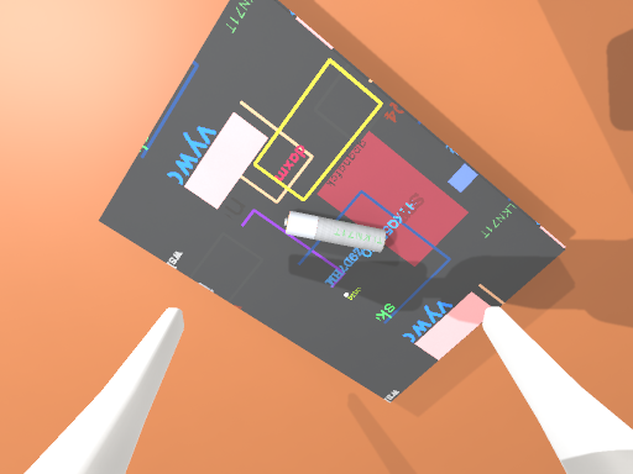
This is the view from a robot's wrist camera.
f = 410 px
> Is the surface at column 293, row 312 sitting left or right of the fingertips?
left
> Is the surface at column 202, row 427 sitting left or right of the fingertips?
left
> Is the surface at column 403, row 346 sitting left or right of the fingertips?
right
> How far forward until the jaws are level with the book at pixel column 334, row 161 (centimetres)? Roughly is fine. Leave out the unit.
5
